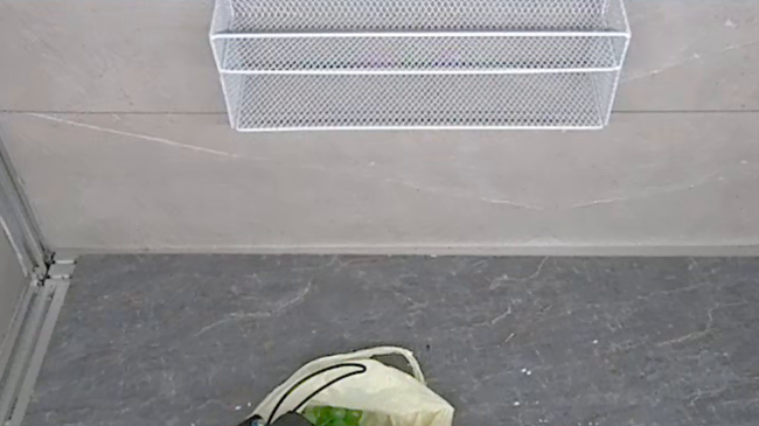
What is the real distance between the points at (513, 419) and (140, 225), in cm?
60.2
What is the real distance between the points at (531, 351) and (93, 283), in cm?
61.9
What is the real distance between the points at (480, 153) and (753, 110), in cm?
35.1
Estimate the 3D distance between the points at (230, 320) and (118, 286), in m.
0.179
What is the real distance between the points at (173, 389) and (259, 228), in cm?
28.8
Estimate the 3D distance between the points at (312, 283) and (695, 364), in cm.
52.9
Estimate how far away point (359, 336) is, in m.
1.138
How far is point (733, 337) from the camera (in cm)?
114.3
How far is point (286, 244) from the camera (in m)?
1.262
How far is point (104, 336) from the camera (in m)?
1.143
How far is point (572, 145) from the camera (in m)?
1.121
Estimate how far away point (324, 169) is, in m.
1.161
